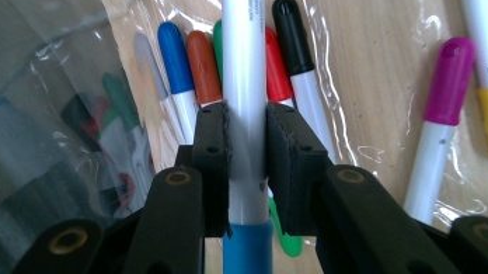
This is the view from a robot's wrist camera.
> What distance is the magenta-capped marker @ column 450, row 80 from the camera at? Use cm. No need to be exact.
Depth: 16 cm.
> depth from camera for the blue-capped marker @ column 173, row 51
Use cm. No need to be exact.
Approximately 19 cm.
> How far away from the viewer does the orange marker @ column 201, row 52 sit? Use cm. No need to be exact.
Roughly 19 cm from the viewpoint.
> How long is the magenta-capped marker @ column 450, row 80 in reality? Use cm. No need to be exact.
Looks like 5 cm.
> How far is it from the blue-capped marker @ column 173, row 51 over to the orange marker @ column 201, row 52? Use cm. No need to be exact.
approx 2 cm
